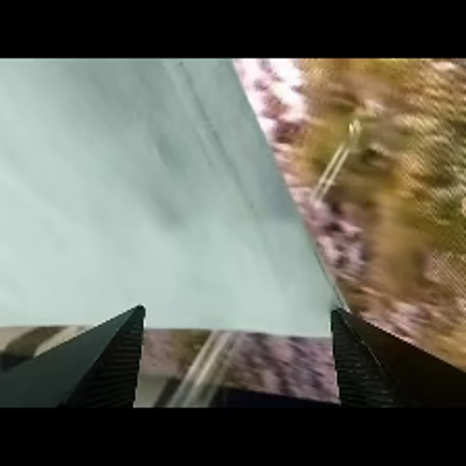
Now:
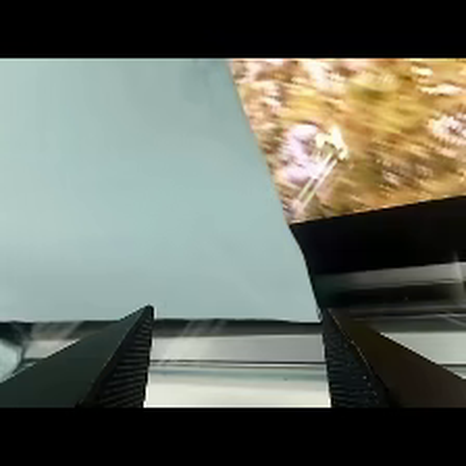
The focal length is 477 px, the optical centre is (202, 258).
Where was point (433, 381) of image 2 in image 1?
on the gripper
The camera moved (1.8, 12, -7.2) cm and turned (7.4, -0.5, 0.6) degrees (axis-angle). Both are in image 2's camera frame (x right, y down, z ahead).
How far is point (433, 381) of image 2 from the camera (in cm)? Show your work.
In image 1: it moves with the camera, so can't triangulate
Depth ~ 11.6 cm
